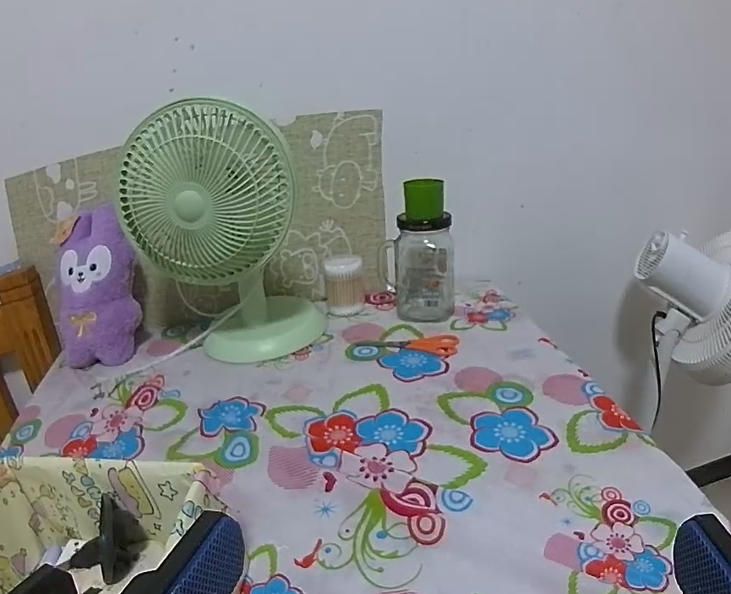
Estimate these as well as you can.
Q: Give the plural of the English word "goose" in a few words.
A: Geese
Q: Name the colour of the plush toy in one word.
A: Purple
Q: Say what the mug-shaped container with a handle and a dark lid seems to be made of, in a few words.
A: Clear glass
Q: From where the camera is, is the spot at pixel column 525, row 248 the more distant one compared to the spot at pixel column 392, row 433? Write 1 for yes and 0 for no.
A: 1
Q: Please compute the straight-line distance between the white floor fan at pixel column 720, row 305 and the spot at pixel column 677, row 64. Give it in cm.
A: about 43.6 cm
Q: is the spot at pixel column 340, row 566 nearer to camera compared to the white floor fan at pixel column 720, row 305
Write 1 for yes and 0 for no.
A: 1
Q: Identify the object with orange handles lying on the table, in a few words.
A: A pair of scissors
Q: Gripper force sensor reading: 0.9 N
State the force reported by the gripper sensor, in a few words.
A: 0.9 N
